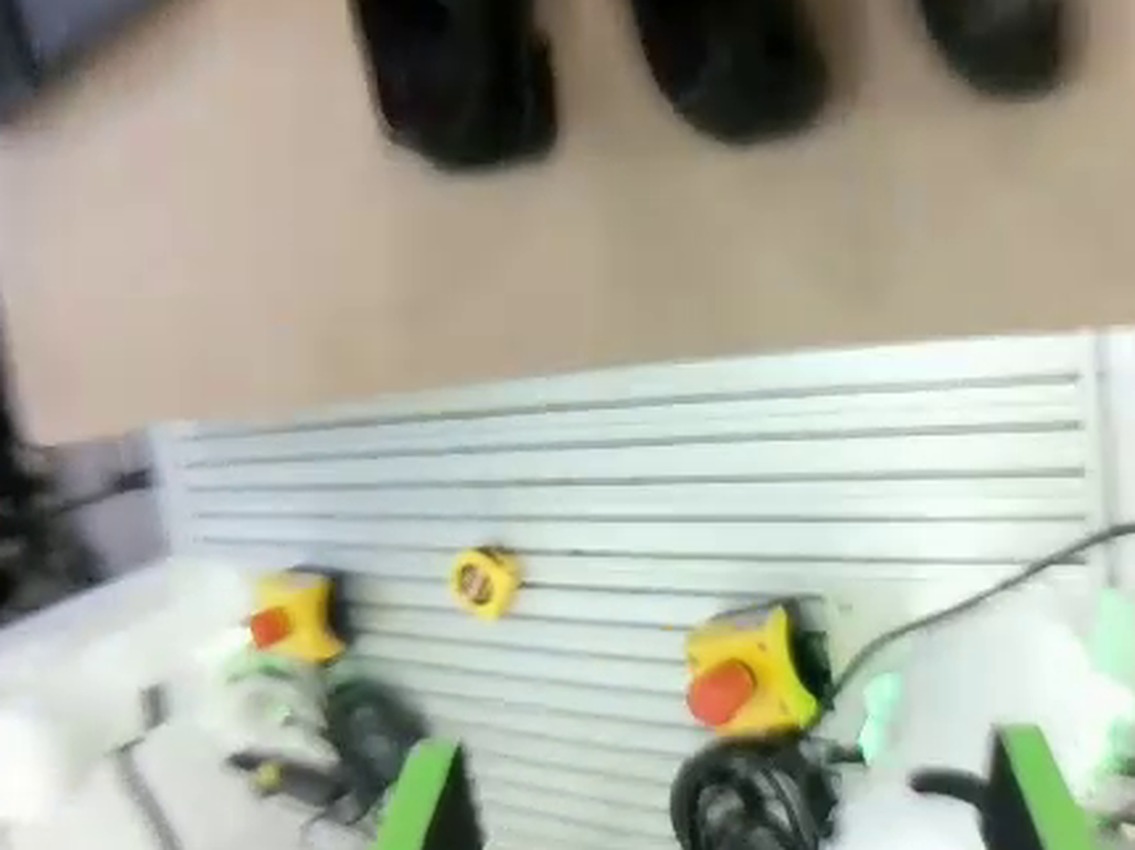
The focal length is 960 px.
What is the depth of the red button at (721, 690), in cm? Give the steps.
True size ≈ 4.9 cm
Edge pixels: (696, 717), (746, 666)
Size in pixels = √((746 - 696)² + (717 - 666)²) = 71 px
Distance = focal length × true size / size in pixels = 960 × 4.9 / 71 = 66.3 cm
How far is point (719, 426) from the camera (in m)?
0.682
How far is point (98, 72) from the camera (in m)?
0.692
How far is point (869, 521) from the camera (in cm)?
64.9
